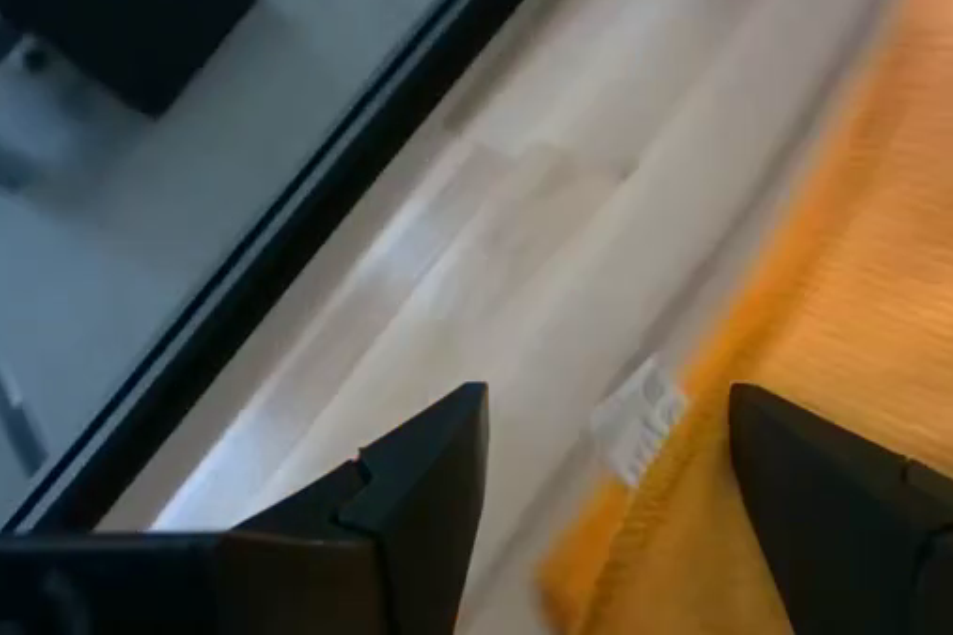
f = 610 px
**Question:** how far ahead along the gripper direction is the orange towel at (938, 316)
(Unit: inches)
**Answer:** Measured along the approach axis, the fingertips are short of the orange towel at (938, 316) by 0.9 in.

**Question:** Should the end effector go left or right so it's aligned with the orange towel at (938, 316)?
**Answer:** To reach the orange towel at (938, 316), the hand has to go right.

